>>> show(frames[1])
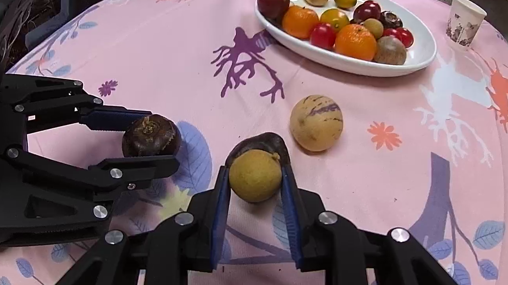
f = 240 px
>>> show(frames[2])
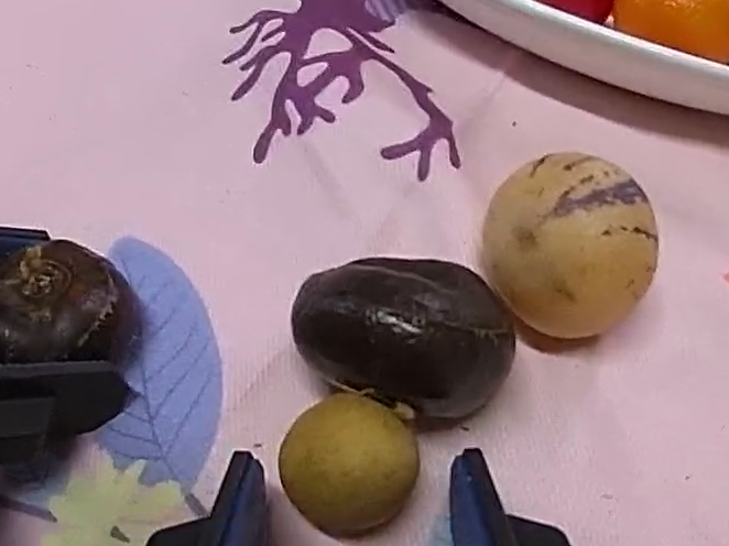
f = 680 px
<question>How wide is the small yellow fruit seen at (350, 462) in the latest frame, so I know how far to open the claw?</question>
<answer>2.5 cm</answer>
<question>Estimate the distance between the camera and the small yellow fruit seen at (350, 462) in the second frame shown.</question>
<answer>11.4 cm</answer>
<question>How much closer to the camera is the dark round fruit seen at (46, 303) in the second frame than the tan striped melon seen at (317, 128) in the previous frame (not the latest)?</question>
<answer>2.1 cm</answer>
